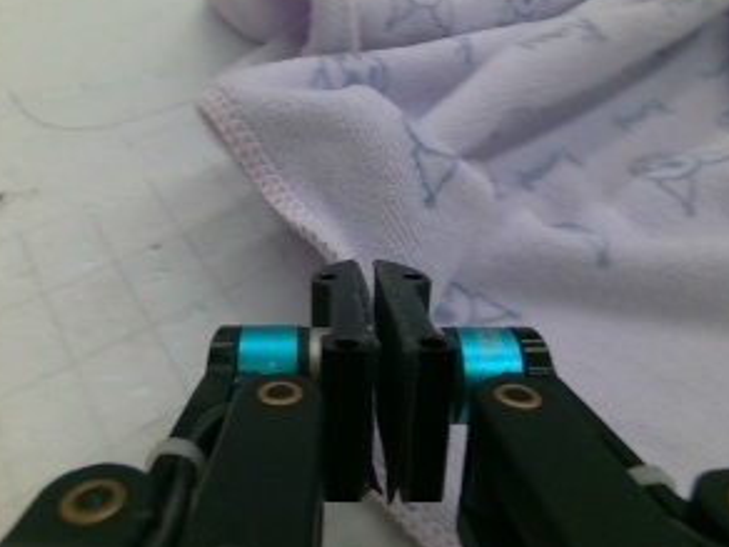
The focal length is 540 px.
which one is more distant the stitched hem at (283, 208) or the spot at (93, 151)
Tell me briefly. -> The spot at (93, 151) is farther.
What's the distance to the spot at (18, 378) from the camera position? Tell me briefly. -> Looks like 4.6 inches.
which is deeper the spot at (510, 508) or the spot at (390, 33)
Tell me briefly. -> I think the spot at (390, 33).
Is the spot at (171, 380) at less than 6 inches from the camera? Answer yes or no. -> Yes.
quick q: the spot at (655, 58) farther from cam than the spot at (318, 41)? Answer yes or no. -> Yes.
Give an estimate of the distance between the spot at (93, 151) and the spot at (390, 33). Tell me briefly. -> Close to 4.2 inches.
